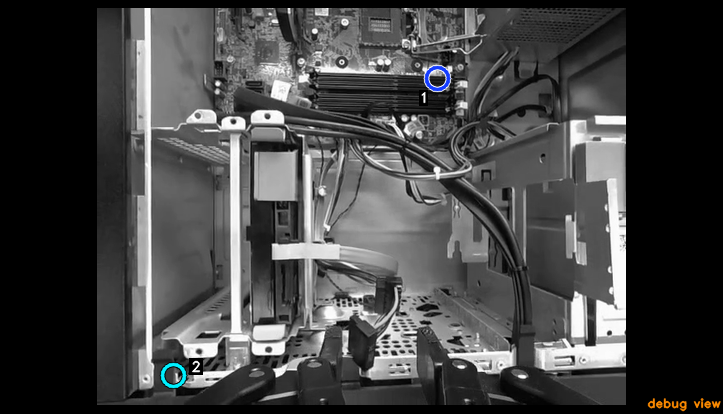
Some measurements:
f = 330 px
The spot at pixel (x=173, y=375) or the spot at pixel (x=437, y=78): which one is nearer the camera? For the spot at pixel (x=173, y=375) versus the spot at pixel (x=437, y=78), closer to the camera is the spot at pixel (x=173, y=375).
